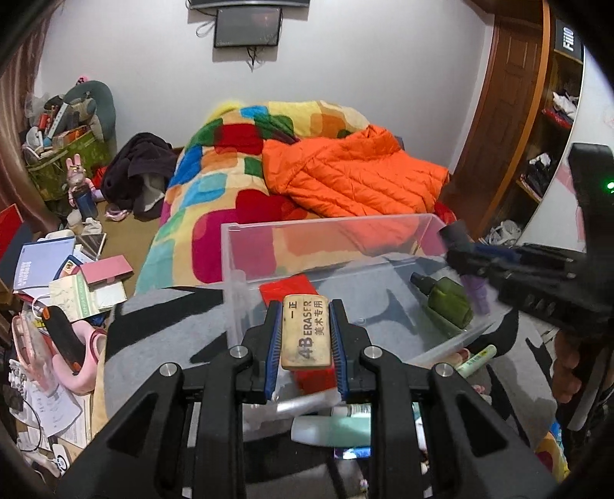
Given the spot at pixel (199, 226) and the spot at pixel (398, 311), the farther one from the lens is the spot at pixel (199, 226).
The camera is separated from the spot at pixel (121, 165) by 61 cm.
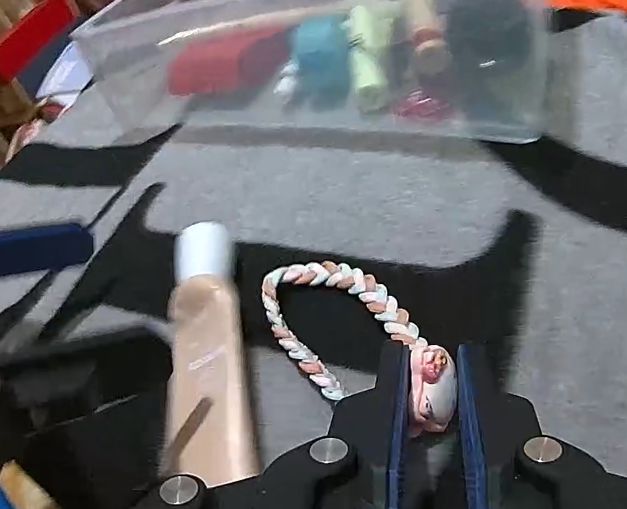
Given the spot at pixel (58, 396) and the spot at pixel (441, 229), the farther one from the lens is the spot at pixel (441, 229).
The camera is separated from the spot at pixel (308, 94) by 21 cm.
